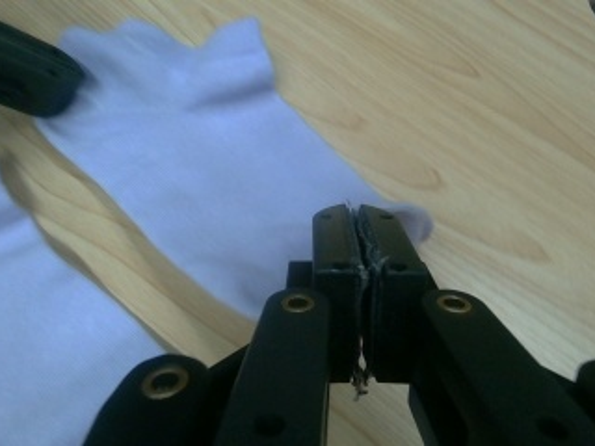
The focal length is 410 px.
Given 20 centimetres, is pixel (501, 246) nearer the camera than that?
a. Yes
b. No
a. Yes
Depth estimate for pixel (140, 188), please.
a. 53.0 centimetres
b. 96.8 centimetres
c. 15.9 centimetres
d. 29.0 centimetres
c. 15.9 centimetres
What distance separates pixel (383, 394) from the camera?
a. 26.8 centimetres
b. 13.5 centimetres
b. 13.5 centimetres
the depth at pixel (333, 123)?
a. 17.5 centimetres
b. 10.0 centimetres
a. 17.5 centimetres
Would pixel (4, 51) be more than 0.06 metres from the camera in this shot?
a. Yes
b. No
a. Yes
